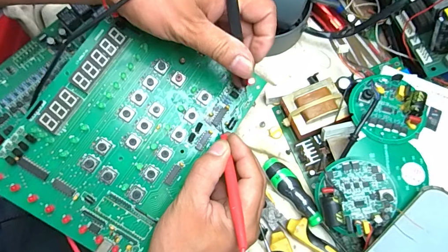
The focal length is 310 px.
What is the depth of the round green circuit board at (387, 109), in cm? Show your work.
Endpoints: (348, 109), (427, 109)
True size ≈ 7.5 cm
Apparent size = 427 − 348 = 79 px
Distance = focal length × true size / apparent size = 310 × 7.5 / 79 = 29.4 cm
